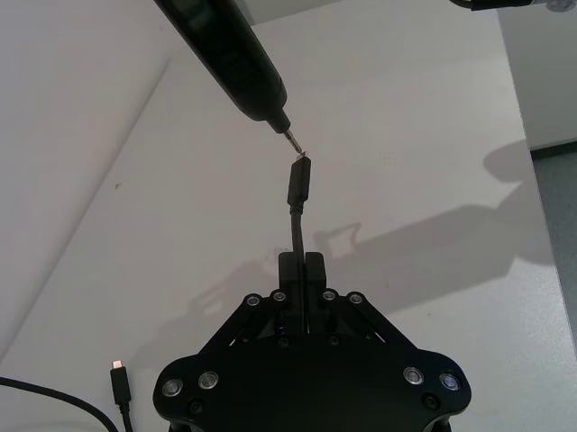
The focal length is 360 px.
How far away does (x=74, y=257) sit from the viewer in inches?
15.98

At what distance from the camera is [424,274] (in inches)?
11.16

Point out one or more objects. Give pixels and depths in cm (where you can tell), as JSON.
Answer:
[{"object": "desk", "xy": [433, 135], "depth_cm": 39.2}, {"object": "data cable", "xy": [297, 184]}]

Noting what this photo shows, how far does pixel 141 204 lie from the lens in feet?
1.41

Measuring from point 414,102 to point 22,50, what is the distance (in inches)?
19.29

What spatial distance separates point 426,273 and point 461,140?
17.4cm

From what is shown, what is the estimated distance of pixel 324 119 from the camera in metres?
0.46

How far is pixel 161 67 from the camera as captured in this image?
2.282 ft

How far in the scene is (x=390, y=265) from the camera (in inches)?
11.62

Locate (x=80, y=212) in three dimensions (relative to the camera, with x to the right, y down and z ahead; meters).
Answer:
(-0.297, -0.007, 0.505)

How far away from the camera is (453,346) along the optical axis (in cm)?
24.3

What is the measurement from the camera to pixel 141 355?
29.2cm

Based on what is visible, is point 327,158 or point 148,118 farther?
point 148,118

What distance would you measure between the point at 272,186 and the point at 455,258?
0.20 m

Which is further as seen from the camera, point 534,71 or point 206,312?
point 534,71

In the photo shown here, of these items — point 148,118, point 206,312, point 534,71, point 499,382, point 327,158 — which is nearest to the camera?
point 499,382

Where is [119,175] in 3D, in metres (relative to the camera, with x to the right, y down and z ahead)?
(-0.233, -0.059, 0.490)

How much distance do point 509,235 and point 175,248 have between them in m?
0.31
